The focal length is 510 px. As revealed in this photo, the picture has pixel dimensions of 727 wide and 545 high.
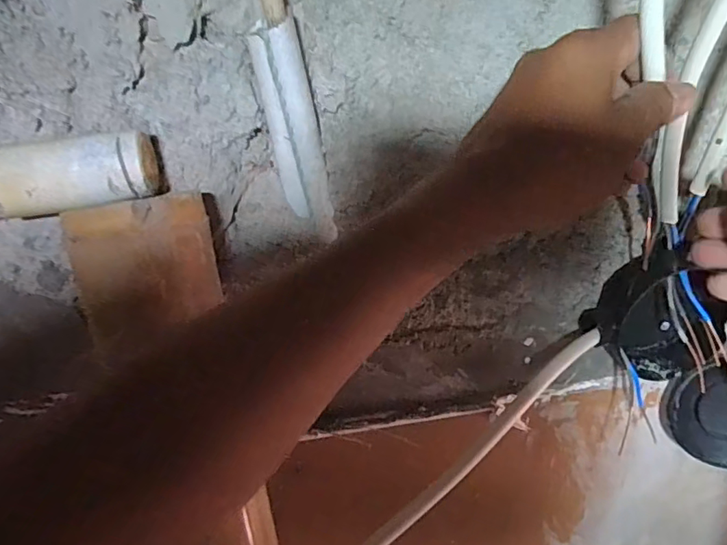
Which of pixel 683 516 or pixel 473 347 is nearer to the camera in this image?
pixel 473 347

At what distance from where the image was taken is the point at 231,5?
0.959 feet

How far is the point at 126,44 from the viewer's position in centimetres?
28.5

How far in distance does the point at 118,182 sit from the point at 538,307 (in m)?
0.265

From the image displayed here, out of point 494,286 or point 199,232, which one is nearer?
point 199,232

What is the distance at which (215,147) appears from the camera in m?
0.309

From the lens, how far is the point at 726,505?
453 mm

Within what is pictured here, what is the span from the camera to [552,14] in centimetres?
30.8

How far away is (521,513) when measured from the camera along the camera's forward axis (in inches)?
16.83

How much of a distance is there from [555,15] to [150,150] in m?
0.250

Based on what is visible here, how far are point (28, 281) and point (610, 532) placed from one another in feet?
1.624

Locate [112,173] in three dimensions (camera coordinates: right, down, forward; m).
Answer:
(-0.120, -0.048, 0.256)

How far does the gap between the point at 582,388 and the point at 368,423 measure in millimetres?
164

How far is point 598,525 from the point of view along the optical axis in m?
0.445

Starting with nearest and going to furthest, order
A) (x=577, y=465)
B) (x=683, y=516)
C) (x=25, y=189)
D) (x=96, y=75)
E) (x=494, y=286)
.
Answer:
(x=25, y=189) → (x=96, y=75) → (x=494, y=286) → (x=577, y=465) → (x=683, y=516)

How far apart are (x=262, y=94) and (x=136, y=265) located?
4.85 inches

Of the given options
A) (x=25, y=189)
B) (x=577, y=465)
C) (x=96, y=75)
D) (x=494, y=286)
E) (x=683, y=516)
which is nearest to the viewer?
(x=25, y=189)

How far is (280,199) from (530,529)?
0.352 m

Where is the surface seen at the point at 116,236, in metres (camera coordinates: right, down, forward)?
(-0.111, -0.016, 0.241)

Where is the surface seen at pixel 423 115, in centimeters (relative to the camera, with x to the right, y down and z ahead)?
(3.7, -9.6, 31.2)

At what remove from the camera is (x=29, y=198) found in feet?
0.831

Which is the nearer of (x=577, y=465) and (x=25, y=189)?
(x=25, y=189)

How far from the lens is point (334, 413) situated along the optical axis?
1.166ft
